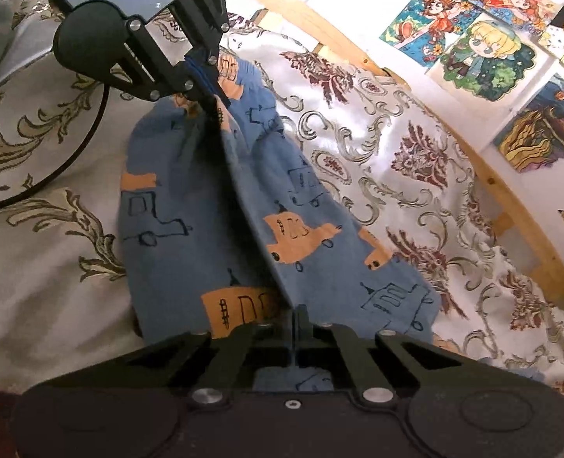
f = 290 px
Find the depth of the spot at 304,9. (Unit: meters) 0.482 meters.
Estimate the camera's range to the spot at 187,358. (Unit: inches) 2.7 inches.
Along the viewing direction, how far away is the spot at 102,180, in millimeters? 161 millimeters.
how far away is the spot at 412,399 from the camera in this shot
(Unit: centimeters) 4.9 centimeters.
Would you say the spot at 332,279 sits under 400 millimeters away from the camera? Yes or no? Yes.
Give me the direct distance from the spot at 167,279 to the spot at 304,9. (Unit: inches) 23.7 inches.
